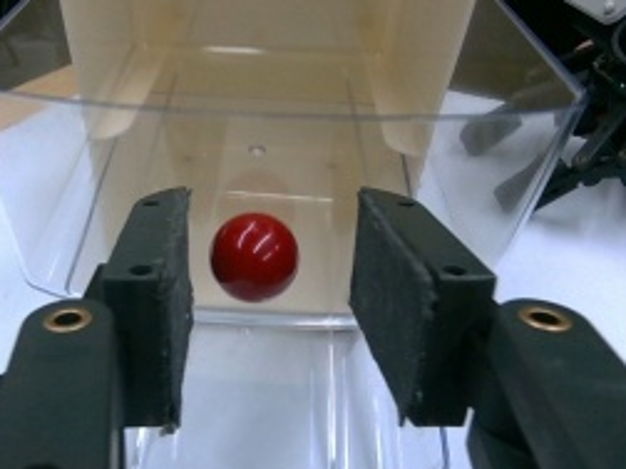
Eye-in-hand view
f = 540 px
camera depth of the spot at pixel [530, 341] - 72 mm
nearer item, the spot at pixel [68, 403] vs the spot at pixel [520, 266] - the spot at pixel [68, 403]
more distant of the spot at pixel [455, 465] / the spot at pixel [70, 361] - the spot at pixel [455, 465]
